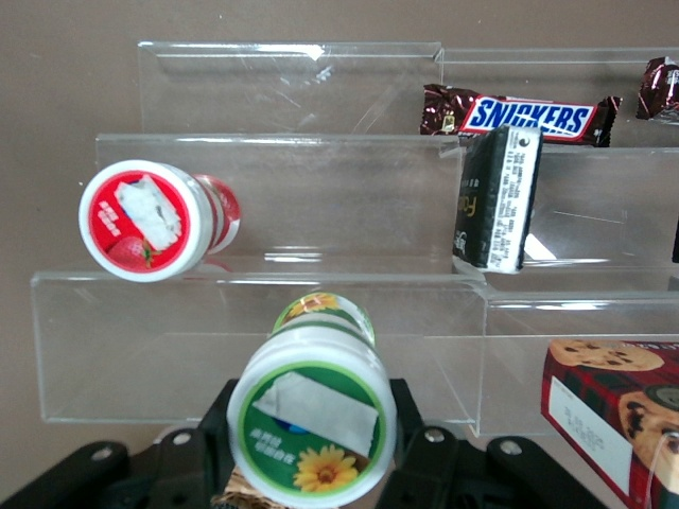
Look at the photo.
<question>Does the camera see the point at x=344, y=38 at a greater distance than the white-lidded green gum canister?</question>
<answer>Yes</answer>
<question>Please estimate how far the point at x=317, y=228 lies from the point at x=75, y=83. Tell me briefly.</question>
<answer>Roughly 234 millimeters in a straight line.</answer>
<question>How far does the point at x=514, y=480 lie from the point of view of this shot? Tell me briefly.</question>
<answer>89 millimeters or so.</answer>
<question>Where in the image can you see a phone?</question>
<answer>I can't see the phone here.</answer>
